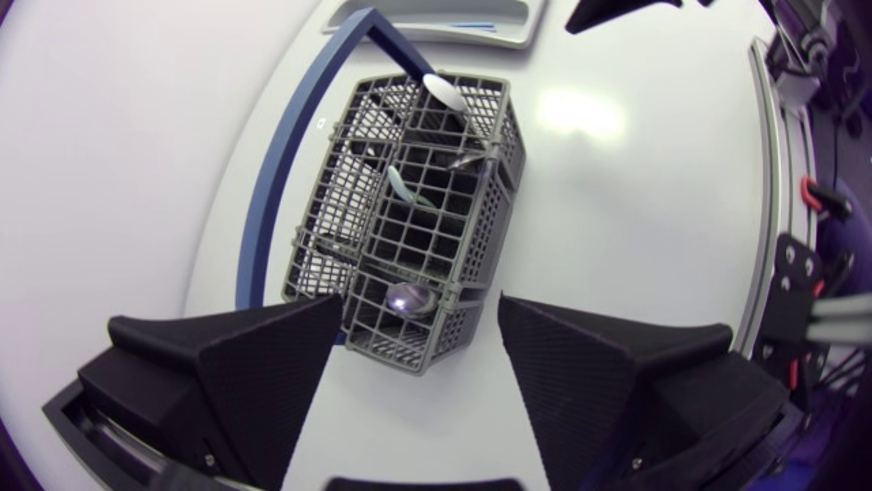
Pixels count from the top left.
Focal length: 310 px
(1) Longest visible extent of the metal spoon?
a: 5.6 centimetres b: 1.9 centimetres c: 1.1 centimetres d: 3.2 centimetres
Solution: d
(2) the depth at the metal spoon?
a: 18.6 centimetres b: 36.6 centimetres c: 72.2 centimetres
Solution: a
(3) What's the distance from my viewpoint to the basket?
a: 11.6 centimetres b: 21.7 centimetres
Solution: b
